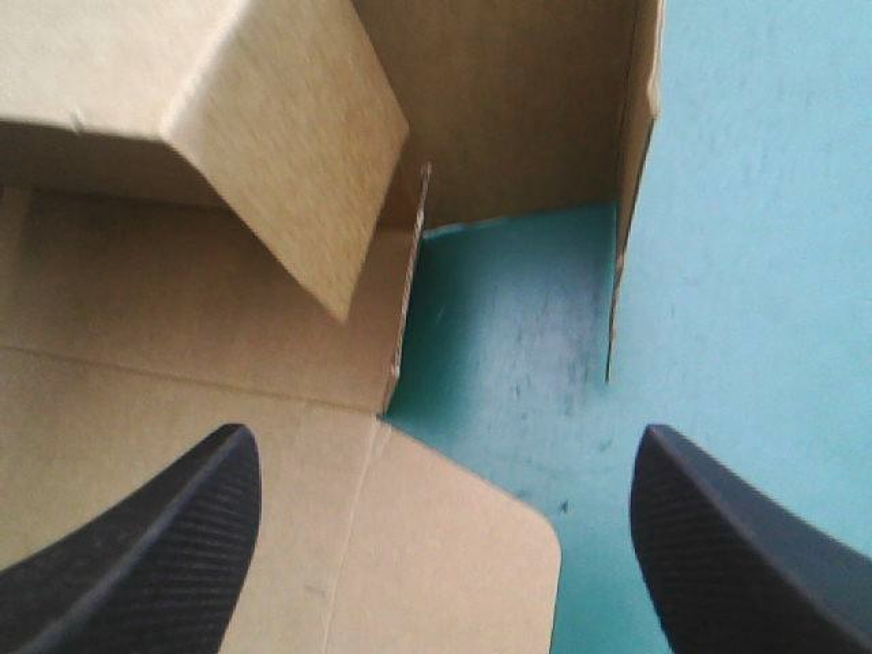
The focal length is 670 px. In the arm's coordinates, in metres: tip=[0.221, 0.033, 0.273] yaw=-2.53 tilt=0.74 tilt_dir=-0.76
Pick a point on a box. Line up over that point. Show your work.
Box: at (559, 96)
Spot straight below the gripper: (512, 520)
Offset right in the picture ≈ 0.029 m
Offset up in the picture ≈ 0.160 m
Picture right, in the arm's axes = (cos(yaw), sin(yaw)) = (cos(-2.53), sin(-2.53)) = (-0.819, -0.574)
Picture up, in the arm's axes = (-sin(yaw), cos(yaw)) = (0.574, -0.819)
Move = offset right * picture right + offset up * picture up = 0.029 * (-0.819, -0.574) + 0.160 * (0.574, -0.819) = (0.068, -0.148) m
Goal = tip + move = (0.221, 0.033) + (0.068, -0.148) = (0.289, -0.115) m
Length of the move = sqrt(0.068^2 + (-0.148)^2) = 0.163 m
Already lined up (within 0.02 m)? 0.163 >= 0.02, so no
